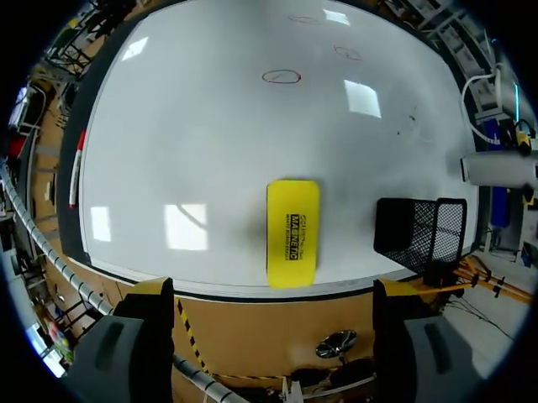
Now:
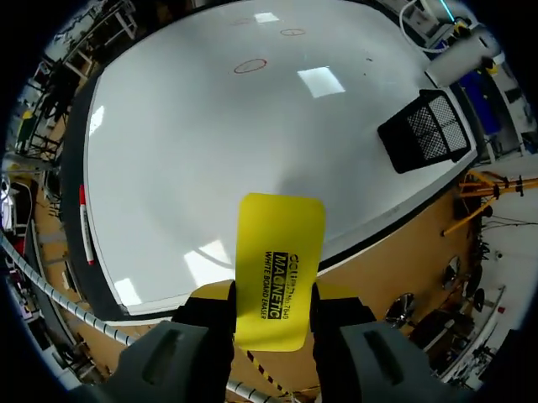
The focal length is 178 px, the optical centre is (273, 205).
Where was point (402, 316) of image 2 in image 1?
[337, 349]
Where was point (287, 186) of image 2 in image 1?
[257, 223]
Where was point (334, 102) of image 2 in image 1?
[349, 153]
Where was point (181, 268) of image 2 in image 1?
[144, 250]
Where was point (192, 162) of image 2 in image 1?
[181, 161]
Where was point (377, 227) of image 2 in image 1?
[328, 290]
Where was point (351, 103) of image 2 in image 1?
[366, 162]
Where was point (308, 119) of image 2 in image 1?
[310, 163]
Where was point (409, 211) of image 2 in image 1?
[368, 286]
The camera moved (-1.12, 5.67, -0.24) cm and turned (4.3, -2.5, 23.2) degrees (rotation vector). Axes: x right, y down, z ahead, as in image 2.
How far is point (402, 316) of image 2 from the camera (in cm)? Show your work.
Same point in image 1: (337, 349)
Lens distortion: too large to triangulate
Depth ≈ 92.4 cm
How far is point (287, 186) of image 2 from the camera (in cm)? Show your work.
Same point in image 1: (257, 223)
Lens distortion: small
Without the rotation = (257, 223) rotated by (-4.3, 2.5, -23.2) degrees = (276, 240)
Disparity in y = 240 - 186 = 54 px
Pixels from centre = 240 - 205 = 35 px
Depth = (focal length * move down - pixels from centre * move ahead) / disparity = (178 * 5.67 - 35 * (-0.24)) / 54 = (1009.26 - (-8.4)) / 54 = 1017.66 / 54 = 18.8 cm
